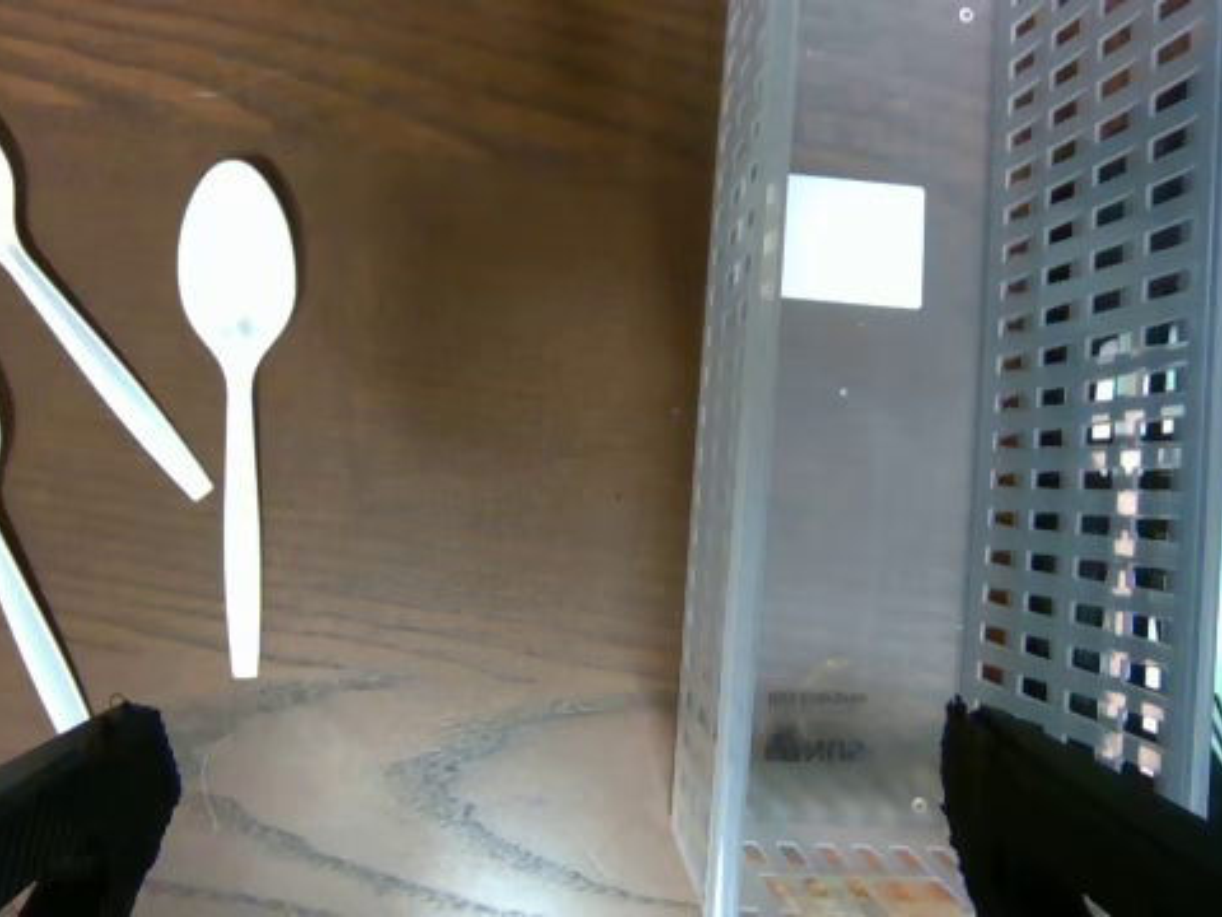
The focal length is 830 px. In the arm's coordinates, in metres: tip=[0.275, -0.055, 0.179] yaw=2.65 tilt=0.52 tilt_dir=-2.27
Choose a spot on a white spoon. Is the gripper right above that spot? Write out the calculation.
White spoon: pixel (240, 284)
Spot straight below the gripper: (480, 584)
Error right in the image ~ -0.082 m
Error up in the image ~ 0.102 m
Image right, in the arm's axes = (cos(yaw), sin(yaw)) = (cos(2.65), sin(2.65)) = (-0.882, 0.472)
Image up, in the arm's axes = (-sin(yaw), cos(yaw)) = (-0.472, -0.882)
Move = error right * image right + error up * image up = -0.082 * (-0.882, 0.472) + 0.102 * (-0.472, -0.882) = (0.024, -0.129) m
Target = tip + move = (0.275, -0.055) + (0.024, -0.129) = (0.299, -0.184) m
Distance to move = sqrt(0.024**2 + (-0.129)**2) = 0.131 m
Lined up (within 0.02 m)? 0.131 >= 0.02, so no
